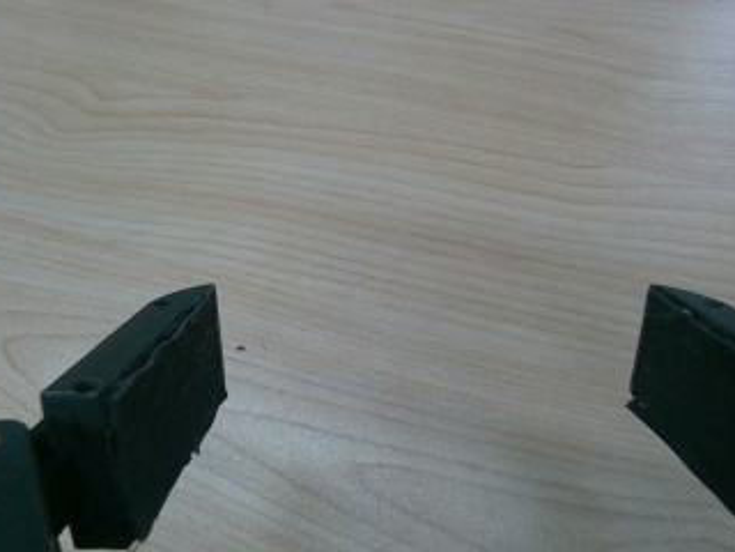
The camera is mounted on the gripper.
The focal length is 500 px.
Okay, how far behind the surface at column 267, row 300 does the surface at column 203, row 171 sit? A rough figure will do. The gap is 4 centimeters.
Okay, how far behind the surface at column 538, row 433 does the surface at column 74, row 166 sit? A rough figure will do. The gap is 8 centimeters.
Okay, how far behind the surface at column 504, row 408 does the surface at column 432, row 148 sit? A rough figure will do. The gap is 6 centimeters.
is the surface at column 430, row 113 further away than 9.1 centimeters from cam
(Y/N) Y.
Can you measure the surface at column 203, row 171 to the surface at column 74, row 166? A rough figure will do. That's roughly 6 centimeters.
